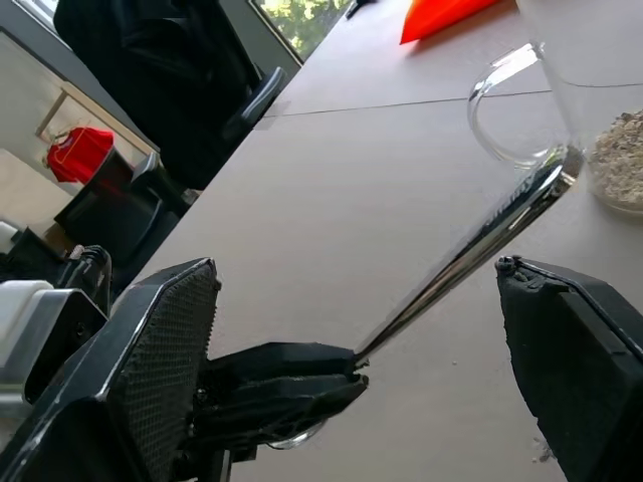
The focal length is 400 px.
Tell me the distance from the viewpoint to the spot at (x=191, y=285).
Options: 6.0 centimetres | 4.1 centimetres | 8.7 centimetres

8.7 centimetres

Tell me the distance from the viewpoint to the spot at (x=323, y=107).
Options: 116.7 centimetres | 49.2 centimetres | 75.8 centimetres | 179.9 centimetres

49.2 centimetres

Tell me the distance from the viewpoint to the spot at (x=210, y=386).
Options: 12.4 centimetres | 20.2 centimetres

12.4 centimetres

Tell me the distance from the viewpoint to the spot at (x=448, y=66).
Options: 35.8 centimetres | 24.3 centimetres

35.8 centimetres

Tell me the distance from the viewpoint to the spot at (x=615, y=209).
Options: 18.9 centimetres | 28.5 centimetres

18.9 centimetres

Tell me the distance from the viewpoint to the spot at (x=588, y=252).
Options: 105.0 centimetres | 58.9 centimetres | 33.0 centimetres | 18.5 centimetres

18.5 centimetres

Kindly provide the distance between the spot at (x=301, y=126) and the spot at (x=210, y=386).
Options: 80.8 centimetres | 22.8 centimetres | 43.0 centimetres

43.0 centimetres

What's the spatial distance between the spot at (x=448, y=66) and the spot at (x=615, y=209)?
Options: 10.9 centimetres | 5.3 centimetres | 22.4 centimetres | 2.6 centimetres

22.4 centimetres

